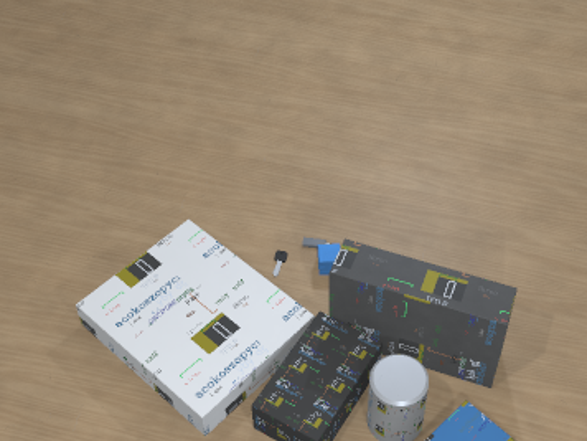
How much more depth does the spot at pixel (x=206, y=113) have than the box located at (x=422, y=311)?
Approx. 0.43 m

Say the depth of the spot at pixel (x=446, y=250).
Approx. 1.48 m

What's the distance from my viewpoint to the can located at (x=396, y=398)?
Approx. 1.20 m

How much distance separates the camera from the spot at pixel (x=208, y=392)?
Approx. 1.28 m

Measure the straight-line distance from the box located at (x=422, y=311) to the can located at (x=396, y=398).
Approx. 0.12 m

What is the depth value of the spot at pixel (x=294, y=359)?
Approx. 1.30 m

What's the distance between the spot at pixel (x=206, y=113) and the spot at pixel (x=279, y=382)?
Approx. 0.59 m

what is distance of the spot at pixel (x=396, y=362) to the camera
Approx. 1.23 m

